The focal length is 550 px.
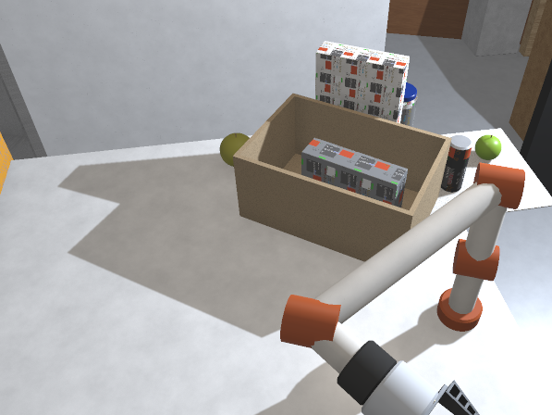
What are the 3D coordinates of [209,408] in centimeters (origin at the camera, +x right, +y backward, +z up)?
(-10.8, -91.2, -32.9)

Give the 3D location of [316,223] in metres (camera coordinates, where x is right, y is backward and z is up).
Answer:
(0.084, -1.112, -0.033)

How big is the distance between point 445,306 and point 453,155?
0.362 m

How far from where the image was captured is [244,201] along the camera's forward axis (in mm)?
1184

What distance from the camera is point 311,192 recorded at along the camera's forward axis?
1060mm

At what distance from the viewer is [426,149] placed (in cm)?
116.5

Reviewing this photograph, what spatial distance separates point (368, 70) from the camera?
114.8cm

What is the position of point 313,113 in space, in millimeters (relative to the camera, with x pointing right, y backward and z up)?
(88, -1261, 218)

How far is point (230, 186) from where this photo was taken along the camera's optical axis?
1301 millimetres

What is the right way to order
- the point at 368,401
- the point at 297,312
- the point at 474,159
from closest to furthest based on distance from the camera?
the point at 368,401
the point at 297,312
the point at 474,159

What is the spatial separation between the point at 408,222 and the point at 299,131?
43.9 centimetres

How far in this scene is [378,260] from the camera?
0.720 meters

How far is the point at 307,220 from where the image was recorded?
1119mm

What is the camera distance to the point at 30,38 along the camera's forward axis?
1480 millimetres

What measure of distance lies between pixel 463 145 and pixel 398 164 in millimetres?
150

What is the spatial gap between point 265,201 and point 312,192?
13.0 cm

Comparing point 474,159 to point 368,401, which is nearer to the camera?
point 368,401

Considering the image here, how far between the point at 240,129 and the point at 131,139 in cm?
33.6

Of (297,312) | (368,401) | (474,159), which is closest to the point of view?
(368,401)

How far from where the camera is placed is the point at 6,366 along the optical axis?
0.990m

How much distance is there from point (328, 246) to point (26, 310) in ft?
1.935
